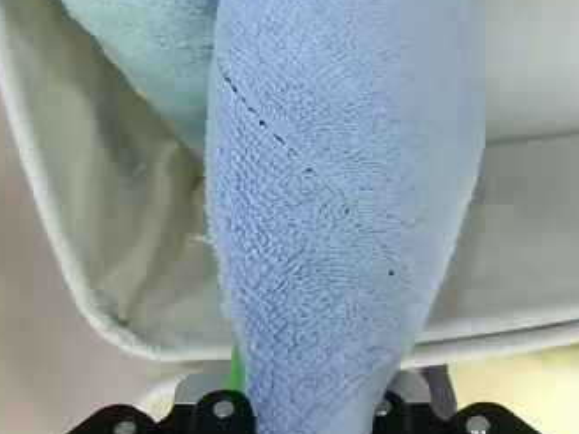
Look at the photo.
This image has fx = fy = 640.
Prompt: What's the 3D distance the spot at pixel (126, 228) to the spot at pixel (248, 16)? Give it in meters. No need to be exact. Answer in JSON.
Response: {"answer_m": 0.14}

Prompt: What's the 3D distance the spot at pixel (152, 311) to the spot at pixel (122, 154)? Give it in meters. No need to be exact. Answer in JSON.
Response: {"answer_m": 0.06}

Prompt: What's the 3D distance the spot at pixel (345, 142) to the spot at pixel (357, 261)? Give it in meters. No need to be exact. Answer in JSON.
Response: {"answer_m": 0.02}

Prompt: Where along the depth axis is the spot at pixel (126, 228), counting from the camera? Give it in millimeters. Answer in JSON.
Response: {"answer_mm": 240}

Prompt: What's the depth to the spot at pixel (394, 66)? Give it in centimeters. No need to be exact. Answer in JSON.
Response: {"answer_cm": 12}

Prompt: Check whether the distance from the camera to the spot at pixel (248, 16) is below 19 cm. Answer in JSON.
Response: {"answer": true}

